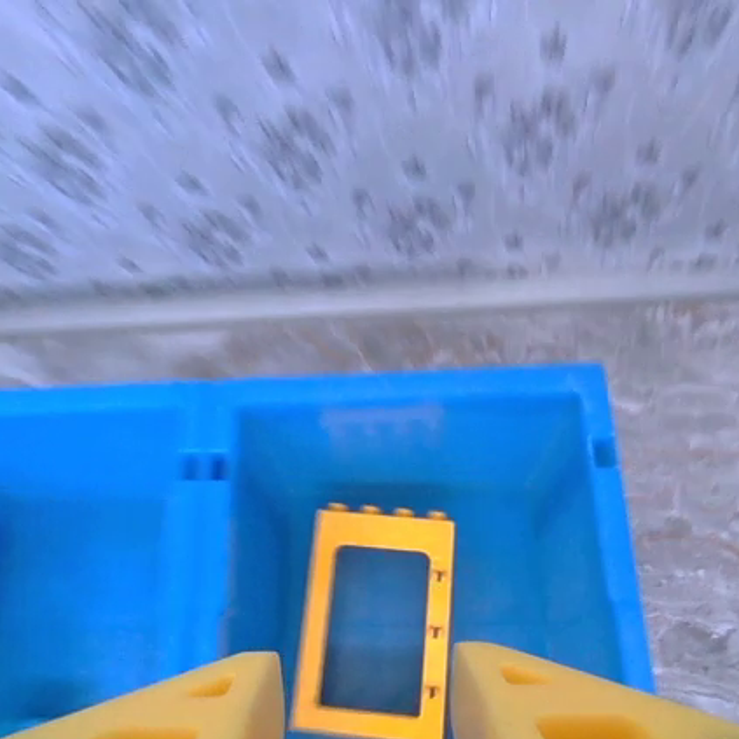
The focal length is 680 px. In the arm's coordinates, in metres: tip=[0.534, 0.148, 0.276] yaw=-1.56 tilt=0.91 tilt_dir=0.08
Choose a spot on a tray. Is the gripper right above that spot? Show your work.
Tray: at (7, 406)
Where the gripper would land: (410, 732)
Gap right in the image ≈ -0.153 m
Gap up in the image ≈ 0.119 m
Image right, in the arm's axes = (cos(yaw), sin(yaw)) = (cos(-1.56), sin(-1.56)) = (0.011, -1.000)
Image up, in the arm's axes = (-sin(yaw), cos(yaw)) = (1.000, 0.011)
Move = gap right × image right + gap up × image up = -0.153 × (0.011, -1.000) + 0.119 × (1.000, 0.011) = (0.117, 0.154) m
Goal = tip + move = (0.534, 0.148) + (0.117, 0.154) = (0.651, 0.302) m
Length of the move = √(0.117² + 0.154²) = 0.193 m
Lined up (within 0.02 m)? 0.193 ≥ 0.02, so no
